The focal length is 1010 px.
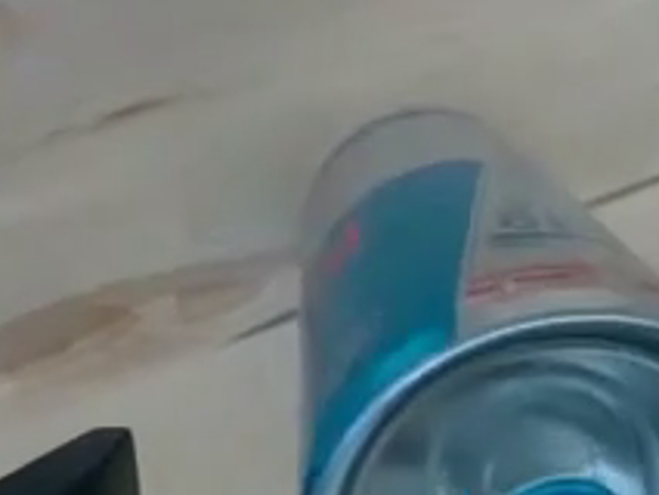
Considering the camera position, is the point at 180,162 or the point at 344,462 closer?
the point at 344,462

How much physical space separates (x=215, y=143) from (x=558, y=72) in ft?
0.251

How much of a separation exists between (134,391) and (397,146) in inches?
3.37

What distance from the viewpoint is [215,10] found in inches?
8.42

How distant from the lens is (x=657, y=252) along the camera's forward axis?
0.758 feet

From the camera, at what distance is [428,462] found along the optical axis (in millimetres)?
95

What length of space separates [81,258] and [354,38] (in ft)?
0.253

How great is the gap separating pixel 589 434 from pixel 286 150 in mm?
138

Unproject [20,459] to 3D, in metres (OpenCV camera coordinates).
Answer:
(-0.073, 0.050, 0.238)

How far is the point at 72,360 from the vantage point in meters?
0.232

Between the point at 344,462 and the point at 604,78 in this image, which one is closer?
the point at 344,462

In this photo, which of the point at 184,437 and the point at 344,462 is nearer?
the point at 344,462

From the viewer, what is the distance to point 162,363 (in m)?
0.234

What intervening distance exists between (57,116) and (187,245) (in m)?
0.039

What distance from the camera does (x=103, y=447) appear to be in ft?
0.328

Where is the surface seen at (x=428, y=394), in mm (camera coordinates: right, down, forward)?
(9, 14, 92)

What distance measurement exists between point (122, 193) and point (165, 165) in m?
0.011

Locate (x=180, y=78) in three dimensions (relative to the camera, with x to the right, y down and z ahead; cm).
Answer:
(-3.1, -3.6, 21.7)

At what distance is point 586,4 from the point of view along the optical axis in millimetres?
216

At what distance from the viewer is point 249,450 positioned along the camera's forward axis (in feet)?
0.788

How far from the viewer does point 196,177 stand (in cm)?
22.3
